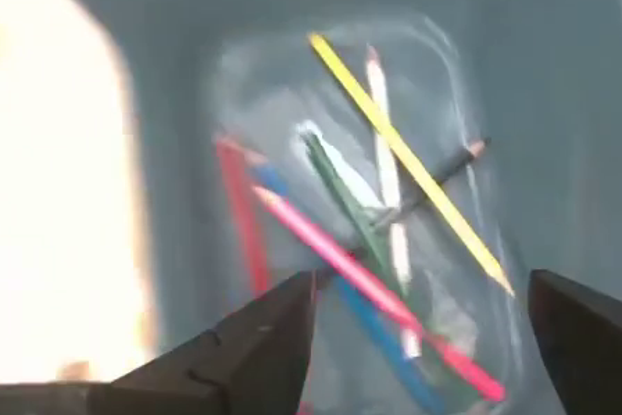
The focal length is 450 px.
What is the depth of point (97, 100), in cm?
24.5
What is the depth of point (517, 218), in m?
0.239
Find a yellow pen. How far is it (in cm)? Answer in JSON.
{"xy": [375, 115], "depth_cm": 24.7}
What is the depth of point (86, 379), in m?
0.229
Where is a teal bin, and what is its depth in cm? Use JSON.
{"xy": [531, 13], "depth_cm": 19.6}
